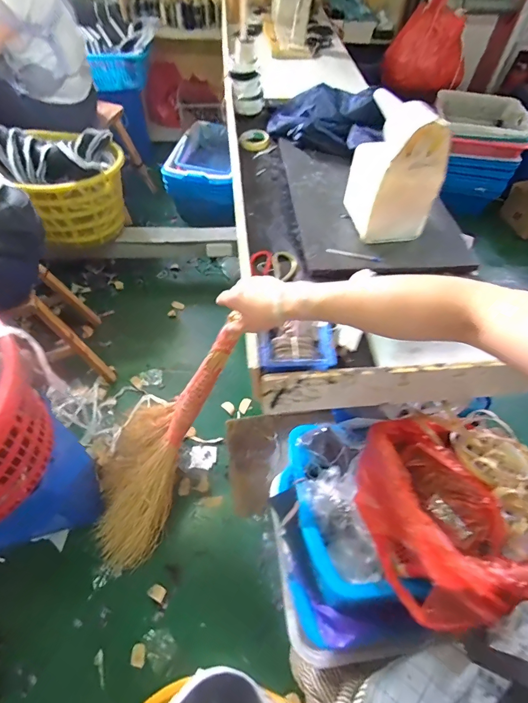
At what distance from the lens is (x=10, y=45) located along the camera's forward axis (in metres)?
1.49

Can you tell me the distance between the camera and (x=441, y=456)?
2.309 feet

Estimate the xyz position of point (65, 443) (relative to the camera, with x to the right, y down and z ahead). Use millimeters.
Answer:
(-622, 287, 1119)

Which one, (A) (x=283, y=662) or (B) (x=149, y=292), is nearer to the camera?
(A) (x=283, y=662)

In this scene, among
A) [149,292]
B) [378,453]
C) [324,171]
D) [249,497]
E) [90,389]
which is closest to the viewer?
[378,453]

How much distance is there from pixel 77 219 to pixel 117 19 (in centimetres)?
152.2

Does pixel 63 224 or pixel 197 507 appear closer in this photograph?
pixel 197 507

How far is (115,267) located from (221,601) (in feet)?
5.62

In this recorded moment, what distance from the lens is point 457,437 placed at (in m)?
0.76

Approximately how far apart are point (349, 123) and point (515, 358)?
102.4cm

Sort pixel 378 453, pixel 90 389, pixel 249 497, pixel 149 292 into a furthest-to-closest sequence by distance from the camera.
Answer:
pixel 149 292, pixel 90 389, pixel 249 497, pixel 378 453

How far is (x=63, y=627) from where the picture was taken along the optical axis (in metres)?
1.08

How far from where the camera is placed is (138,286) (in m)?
1.96

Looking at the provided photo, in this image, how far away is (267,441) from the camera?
1249 millimetres

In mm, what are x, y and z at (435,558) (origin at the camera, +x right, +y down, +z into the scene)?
(269, 325, 561)

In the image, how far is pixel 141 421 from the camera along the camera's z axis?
1344 mm

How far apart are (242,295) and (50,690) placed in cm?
131.1

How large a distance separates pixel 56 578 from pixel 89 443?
45.6 centimetres

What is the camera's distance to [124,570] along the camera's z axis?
1.16 meters

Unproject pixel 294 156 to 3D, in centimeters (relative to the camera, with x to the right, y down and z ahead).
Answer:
(9.8, -62.0, 113.9)

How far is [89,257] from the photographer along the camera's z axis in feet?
6.48

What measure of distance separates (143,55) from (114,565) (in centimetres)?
256.9

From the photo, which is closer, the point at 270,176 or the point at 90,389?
the point at 270,176
